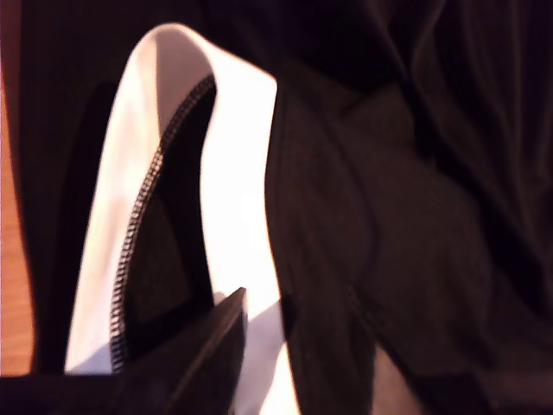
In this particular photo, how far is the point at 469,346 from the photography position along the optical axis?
0.645 feet

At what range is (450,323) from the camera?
0.648ft

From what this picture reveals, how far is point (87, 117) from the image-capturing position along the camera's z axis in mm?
151

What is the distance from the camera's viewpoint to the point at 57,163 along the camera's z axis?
0.142m

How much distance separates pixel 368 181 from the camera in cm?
19.8

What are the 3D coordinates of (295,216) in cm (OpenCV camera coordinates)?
(0.4, 0.0, 16.3)

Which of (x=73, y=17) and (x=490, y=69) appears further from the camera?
(x=490, y=69)

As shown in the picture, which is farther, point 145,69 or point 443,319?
point 443,319

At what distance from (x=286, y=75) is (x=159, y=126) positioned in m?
0.079

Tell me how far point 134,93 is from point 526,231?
22.9 centimetres

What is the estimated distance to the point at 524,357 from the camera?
0.209 metres

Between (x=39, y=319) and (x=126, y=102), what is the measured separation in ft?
0.256

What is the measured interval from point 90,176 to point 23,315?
0.052 meters

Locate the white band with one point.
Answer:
(234, 173)

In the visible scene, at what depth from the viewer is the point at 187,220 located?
0.159m

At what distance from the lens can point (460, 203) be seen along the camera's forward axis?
0.224m

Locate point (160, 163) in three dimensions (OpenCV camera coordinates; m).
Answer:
(-0.049, -0.020, 0.151)
